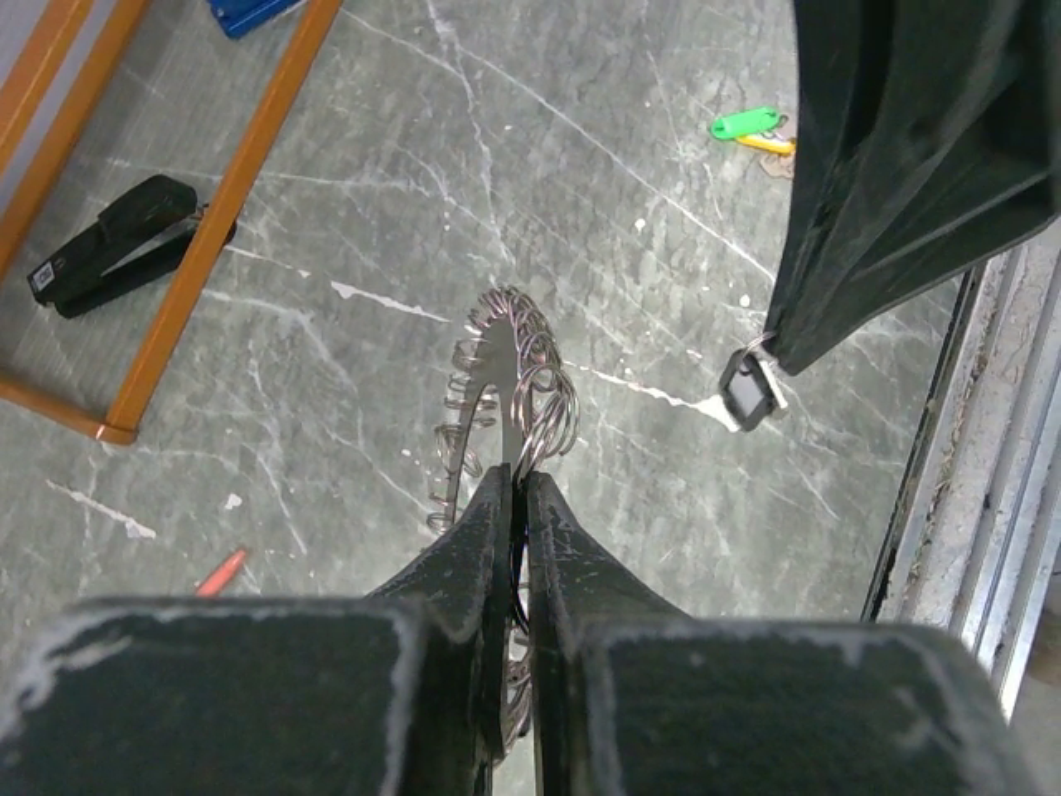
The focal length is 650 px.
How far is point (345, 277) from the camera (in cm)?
49.9
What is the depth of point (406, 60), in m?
0.527
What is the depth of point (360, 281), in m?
0.497
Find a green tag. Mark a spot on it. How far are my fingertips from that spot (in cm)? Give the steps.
Where the fingertips would meet: at (534, 484), depth ~ 14.9 cm
Green tag: at (760, 120), depth ~ 47.4 cm
Ahead = object depth - fingertip depth = 47.4 - 14.9 = 32.5 cm
Right of the fingertips ~ 16.9 cm
Down from the fingertips ~ -22.6 cm
Total distance = sqrt(ahead**2 + right**2 + down**2) = sqrt(32.5**2 + 16.9**2 + (-22.6)**2) = 43.0 cm
